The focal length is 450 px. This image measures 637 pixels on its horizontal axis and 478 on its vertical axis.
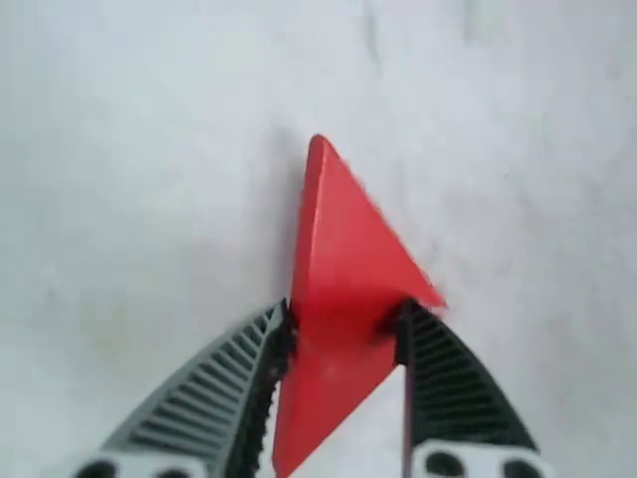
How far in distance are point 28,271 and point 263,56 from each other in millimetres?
98

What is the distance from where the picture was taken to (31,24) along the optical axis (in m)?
0.111

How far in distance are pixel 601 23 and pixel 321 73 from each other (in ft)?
0.216

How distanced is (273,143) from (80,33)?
5.4 centimetres

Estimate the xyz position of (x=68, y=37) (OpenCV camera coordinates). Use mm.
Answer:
(-60, -49, 113)

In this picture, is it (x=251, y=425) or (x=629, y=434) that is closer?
(x=251, y=425)

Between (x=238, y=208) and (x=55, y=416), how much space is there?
0.362ft

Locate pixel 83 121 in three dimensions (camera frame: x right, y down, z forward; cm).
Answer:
(-6.0, -3.0, 12.1)

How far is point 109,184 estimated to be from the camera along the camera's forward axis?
12.8 cm

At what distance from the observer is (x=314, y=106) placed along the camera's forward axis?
0.383ft

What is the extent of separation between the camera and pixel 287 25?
0.110 metres

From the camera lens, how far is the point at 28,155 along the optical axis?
0.126 metres

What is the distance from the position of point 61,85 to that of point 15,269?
0.061 m

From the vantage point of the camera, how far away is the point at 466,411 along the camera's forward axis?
8.9 cm

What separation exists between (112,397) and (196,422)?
0.091 m

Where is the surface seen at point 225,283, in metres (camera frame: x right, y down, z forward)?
(-0.026, 0.016, 0.141)

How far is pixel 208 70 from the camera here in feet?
0.374

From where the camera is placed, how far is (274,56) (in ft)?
0.368

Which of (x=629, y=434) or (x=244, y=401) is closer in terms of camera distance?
(x=244, y=401)

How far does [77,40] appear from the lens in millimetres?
113

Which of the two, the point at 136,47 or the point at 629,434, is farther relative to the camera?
the point at 629,434
